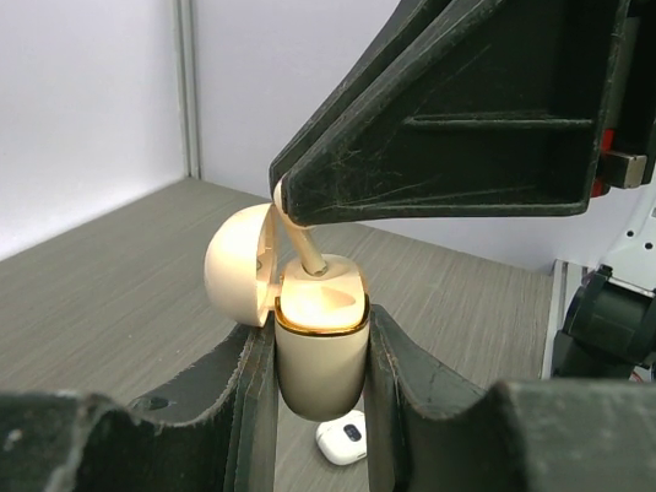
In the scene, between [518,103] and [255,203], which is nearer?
[518,103]

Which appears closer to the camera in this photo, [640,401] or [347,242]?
[640,401]

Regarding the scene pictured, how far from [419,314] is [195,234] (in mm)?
375

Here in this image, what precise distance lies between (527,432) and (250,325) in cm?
9.1

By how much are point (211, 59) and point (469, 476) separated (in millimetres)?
962

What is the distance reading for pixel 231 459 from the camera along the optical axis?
0.073 meters

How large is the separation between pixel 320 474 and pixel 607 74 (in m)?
0.384

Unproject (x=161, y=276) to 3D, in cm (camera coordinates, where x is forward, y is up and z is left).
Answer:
(65.7, -4.2, 22.7)

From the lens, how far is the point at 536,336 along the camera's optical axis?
1.967 feet

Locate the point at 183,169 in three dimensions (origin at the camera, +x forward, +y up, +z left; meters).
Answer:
(1.006, 0.158, 0.301)

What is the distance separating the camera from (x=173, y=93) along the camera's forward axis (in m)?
0.925

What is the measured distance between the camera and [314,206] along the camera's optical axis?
0.122m

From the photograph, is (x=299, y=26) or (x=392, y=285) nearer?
(x=392, y=285)

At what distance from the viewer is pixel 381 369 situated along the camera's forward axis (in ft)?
0.303

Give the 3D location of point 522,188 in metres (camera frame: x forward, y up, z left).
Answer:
(0.132, 0.016, -0.054)

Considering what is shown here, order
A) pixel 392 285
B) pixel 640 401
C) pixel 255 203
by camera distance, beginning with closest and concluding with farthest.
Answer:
pixel 640 401, pixel 392 285, pixel 255 203

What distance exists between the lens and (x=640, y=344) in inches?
16.43

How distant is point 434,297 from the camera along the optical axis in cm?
66.2

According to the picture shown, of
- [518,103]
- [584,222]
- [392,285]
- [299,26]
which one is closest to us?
[518,103]

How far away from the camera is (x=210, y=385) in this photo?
8.3 centimetres

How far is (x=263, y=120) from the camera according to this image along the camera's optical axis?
90.3 centimetres

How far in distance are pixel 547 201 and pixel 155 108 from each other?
34.89 inches

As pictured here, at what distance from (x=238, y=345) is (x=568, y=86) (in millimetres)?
103
